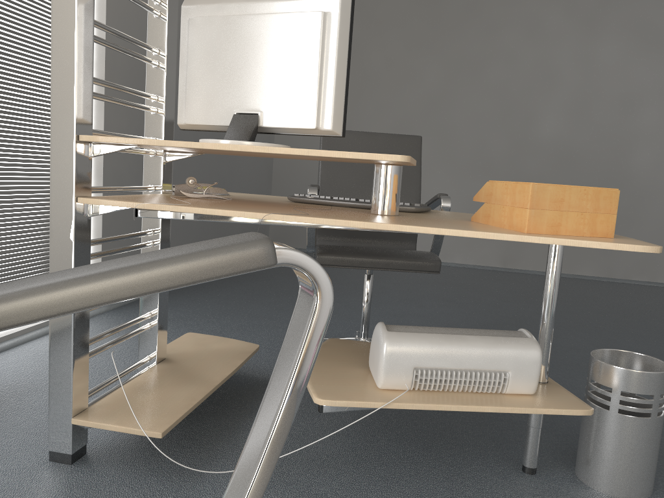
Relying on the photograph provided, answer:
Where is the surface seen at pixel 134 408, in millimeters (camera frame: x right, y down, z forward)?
(-560, 453, 1630)

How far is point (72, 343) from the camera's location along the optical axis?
1523 millimetres

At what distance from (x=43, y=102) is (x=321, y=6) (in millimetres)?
1778

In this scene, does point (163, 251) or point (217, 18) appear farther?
point (217, 18)

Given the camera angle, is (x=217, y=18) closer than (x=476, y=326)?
Yes

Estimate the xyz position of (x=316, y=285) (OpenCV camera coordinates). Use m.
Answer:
(-0.01, 0.03, 0.43)

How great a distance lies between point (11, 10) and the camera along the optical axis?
2.43m

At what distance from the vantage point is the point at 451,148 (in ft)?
18.7

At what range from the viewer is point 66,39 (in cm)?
143

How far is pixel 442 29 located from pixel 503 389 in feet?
15.8

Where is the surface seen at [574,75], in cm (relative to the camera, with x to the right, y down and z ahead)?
(229, -163, 541)

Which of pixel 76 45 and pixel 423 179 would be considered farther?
pixel 423 179

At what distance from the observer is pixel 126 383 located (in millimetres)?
1870

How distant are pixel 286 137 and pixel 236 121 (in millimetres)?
4547

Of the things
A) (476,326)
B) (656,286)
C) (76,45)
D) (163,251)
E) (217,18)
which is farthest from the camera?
(656,286)

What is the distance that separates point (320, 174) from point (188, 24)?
1.16 meters

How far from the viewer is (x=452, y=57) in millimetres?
5602

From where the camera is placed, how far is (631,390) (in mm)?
1561

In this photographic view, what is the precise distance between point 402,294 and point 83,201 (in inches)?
118

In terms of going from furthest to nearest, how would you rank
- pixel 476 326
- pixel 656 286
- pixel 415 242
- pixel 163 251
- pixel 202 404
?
pixel 656 286 → pixel 476 326 → pixel 415 242 → pixel 202 404 → pixel 163 251

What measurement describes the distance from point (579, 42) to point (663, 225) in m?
1.89

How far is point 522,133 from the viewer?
219 inches

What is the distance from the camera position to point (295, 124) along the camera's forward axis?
1.50 m
